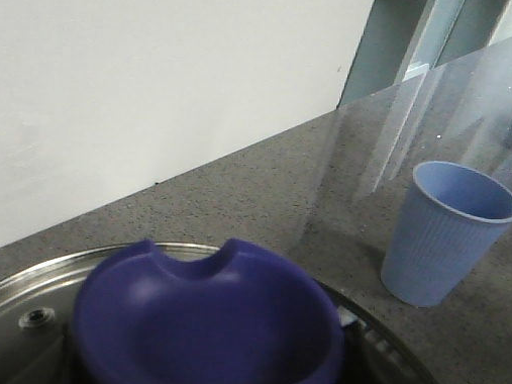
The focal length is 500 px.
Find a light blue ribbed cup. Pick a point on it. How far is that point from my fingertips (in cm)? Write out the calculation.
Where the fingertips would meet: at (214, 362), depth ~ 11.6 cm
Light blue ribbed cup: at (452, 243), depth ~ 36.8 cm
Ahead = object depth - fingertip depth = 36.8 - 11.6 = 25.2 cm
Right of the fingertips ~ 17.4 cm
Down from the fingertips ~ -1.7 cm
Total distance = sqrt(ahead**2 + right**2 + down**2) = sqrt(25.2**2 + 17.4**2 + (-1.7)**2) = 30.7 cm
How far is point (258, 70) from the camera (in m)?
0.521
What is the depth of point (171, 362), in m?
0.108
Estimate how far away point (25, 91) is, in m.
0.324
